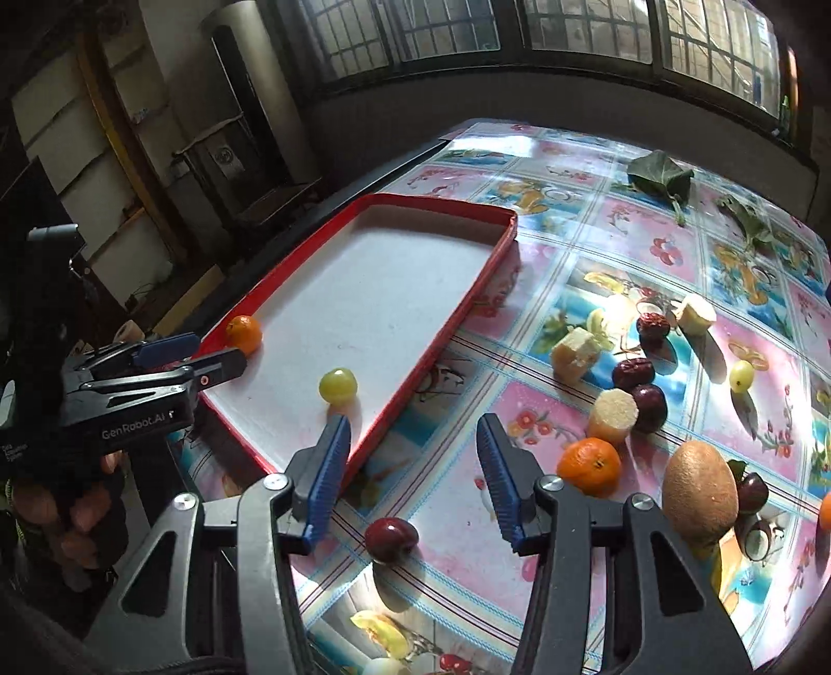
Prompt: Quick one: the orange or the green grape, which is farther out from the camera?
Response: Probably the orange.

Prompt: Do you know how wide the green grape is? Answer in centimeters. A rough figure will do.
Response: I'd put it at 3 centimetres.

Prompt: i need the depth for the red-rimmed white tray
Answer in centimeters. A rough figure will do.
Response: Its depth is about 21 centimetres.

